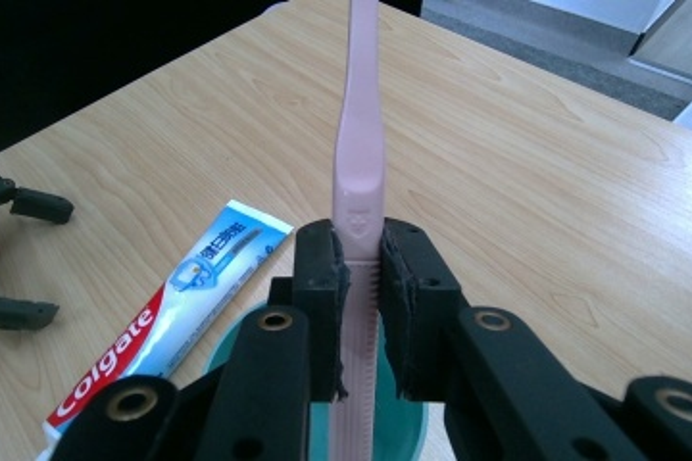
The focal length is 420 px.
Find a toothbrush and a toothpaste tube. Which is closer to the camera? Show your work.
Toothbrush: at (358, 148), depth: about 8.4 cm
Toothpaste tube: at (245, 233), depth: about 30.8 cm
Comparison: 8.4 < 30.8
Answer: toothbrush
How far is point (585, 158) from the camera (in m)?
0.34
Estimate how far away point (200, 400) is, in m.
0.06
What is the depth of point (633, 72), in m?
1.41
